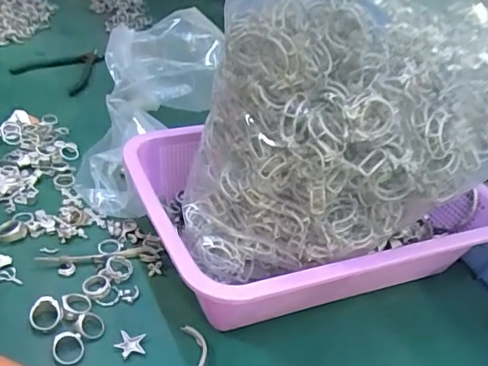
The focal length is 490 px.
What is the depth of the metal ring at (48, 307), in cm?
39.0
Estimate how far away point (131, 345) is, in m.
0.375
